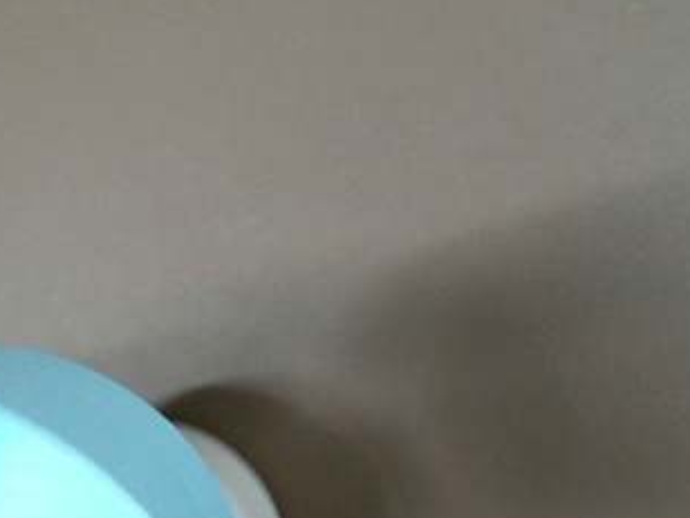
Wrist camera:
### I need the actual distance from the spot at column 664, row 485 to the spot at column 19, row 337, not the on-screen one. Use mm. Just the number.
251

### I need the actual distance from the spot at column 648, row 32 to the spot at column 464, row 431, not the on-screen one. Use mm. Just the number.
139

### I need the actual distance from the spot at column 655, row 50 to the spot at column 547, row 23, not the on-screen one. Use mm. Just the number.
34

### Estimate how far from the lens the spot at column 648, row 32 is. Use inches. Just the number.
10.8

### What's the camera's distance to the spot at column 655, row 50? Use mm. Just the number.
274

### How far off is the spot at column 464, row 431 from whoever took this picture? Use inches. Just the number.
11.7

